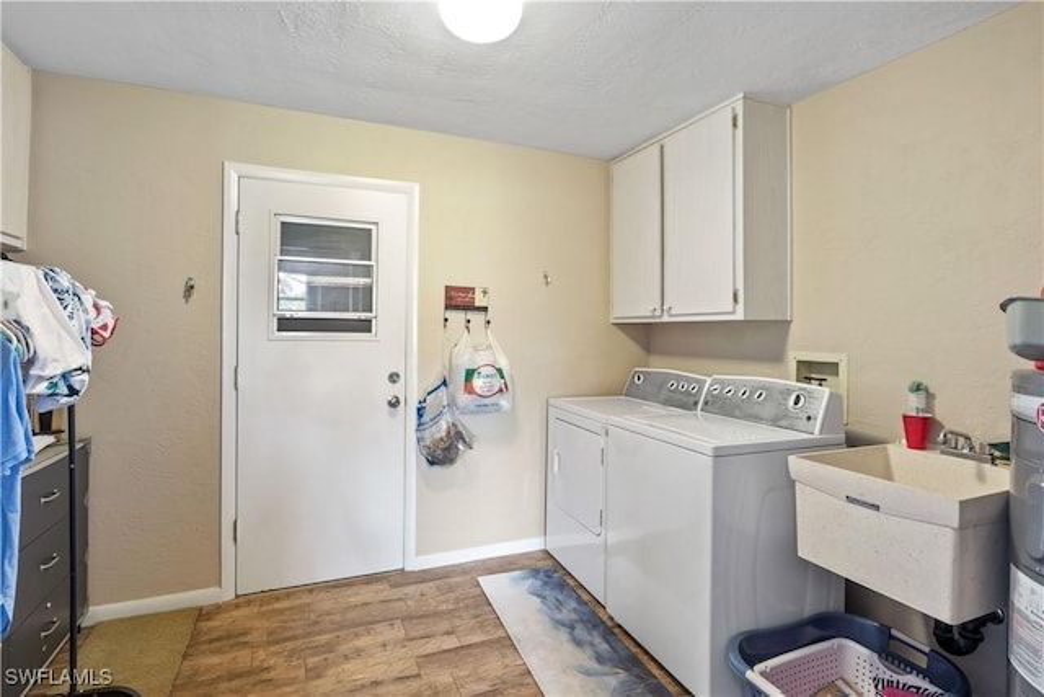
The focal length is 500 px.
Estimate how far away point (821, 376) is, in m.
2.141
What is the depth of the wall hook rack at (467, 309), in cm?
274.6
